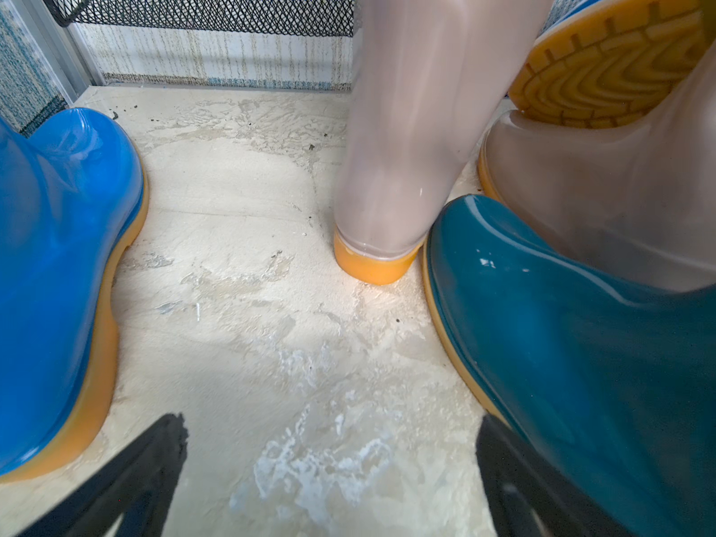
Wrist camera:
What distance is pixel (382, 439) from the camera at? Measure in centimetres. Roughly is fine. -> about 16 cm
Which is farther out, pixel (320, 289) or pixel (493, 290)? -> pixel (320, 289)
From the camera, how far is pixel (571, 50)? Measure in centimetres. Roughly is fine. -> about 17 cm
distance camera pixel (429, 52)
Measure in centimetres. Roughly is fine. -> about 10 cm
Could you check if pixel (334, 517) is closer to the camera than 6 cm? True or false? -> false
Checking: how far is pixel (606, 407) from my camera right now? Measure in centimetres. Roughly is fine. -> about 12 cm
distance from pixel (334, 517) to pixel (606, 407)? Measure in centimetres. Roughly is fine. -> about 12 cm
